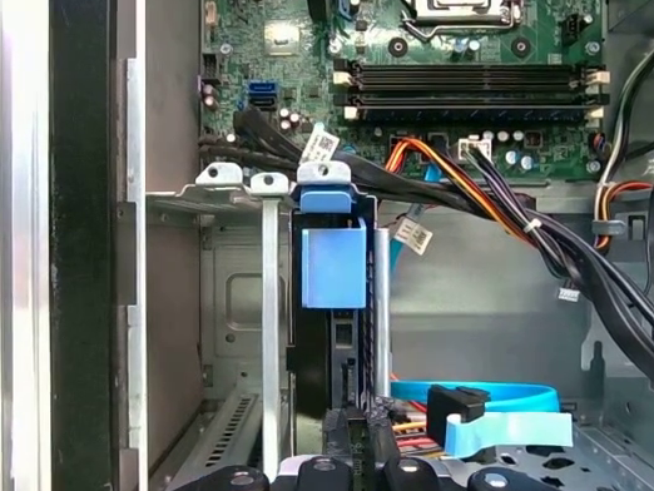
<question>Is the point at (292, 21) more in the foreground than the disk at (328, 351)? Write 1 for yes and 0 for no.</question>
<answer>0</answer>
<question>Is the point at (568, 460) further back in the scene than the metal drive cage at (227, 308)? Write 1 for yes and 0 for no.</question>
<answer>0</answer>
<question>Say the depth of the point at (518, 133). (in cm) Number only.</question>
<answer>29.3</answer>
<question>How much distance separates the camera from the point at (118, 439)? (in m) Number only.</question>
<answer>0.153</answer>
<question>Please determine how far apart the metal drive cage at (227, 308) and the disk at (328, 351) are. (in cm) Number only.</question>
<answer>16.2</answer>
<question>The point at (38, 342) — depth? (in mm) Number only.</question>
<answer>323</answer>
